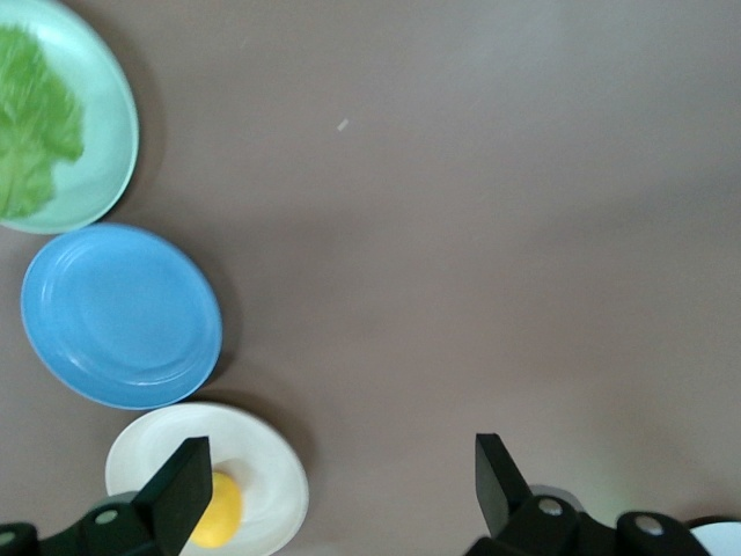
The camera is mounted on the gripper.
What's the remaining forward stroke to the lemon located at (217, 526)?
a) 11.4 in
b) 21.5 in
a
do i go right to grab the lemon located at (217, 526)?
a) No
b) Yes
a
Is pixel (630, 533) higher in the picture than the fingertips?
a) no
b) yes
a
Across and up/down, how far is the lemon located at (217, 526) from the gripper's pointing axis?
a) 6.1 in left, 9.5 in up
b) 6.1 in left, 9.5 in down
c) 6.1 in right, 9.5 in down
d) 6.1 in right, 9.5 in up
b
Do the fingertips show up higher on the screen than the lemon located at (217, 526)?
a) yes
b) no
a
